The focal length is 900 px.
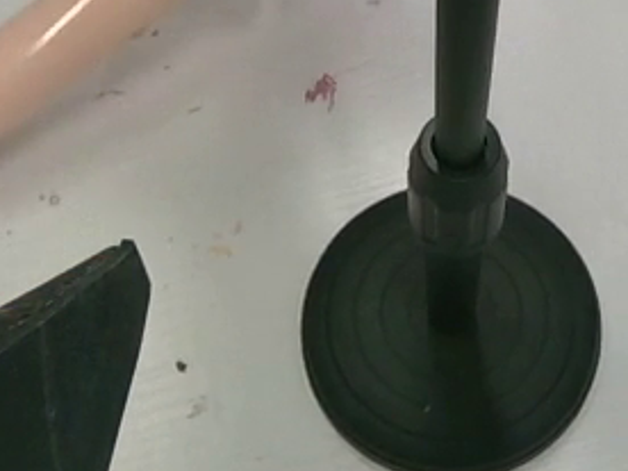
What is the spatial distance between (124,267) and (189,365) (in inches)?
7.97

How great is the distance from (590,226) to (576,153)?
3.2 centimetres

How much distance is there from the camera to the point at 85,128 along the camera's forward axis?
1.274 feet

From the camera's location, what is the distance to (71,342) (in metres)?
0.127

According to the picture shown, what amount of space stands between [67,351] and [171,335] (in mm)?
226

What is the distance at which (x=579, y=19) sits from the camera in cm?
37.7

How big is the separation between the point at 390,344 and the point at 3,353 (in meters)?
0.225

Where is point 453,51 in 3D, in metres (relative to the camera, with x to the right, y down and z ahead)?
(0.026, -0.034, 0.164)

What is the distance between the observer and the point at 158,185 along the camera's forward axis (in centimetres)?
37.3

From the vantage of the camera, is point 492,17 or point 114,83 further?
point 114,83

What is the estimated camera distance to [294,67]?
387mm

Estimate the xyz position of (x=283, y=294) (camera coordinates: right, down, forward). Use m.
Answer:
(-0.011, 0.022, 0.349)

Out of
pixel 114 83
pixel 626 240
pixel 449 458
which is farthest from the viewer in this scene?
pixel 114 83

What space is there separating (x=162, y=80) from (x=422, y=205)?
20.8cm

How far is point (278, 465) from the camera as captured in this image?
0.327 meters

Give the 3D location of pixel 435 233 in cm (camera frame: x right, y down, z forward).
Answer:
(3.1, -0.1, 22.3)

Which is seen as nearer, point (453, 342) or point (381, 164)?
point (453, 342)

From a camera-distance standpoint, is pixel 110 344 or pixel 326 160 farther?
pixel 326 160

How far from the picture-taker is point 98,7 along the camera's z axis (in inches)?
13.31

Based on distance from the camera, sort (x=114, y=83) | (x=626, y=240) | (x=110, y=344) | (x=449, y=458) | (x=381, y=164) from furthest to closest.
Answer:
(x=114, y=83) > (x=381, y=164) > (x=626, y=240) > (x=449, y=458) > (x=110, y=344)

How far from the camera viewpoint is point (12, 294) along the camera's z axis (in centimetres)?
36.4

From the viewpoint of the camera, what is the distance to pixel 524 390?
31.5cm

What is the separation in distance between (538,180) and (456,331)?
0.254 ft
